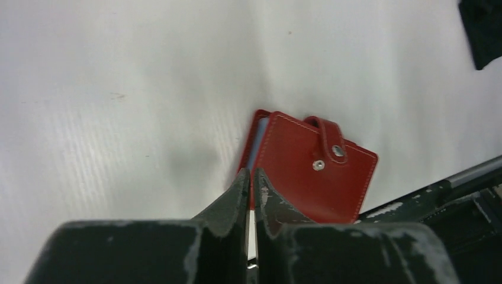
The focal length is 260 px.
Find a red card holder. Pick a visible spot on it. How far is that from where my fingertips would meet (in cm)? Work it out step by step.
Where the fingertips would meet: at (251, 174), depth ~ 14.9 cm
Red card holder: at (318, 167), depth ~ 19.9 cm
Forward = object depth - fingertip depth = 19.9 - 14.9 = 5.0 cm
Right of the fingertips ~ 5.1 cm
Down from the fingertips ~ 0.1 cm
Distance = sqrt(forward**2 + right**2 + down**2) = sqrt(5.0**2 + 5.1**2 + 0.1**2) = 7.1 cm
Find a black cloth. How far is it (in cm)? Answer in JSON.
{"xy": [485, 25], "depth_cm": 27.9}
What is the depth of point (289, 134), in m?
0.187
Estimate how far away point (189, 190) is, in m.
0.185
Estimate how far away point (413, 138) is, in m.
0.266
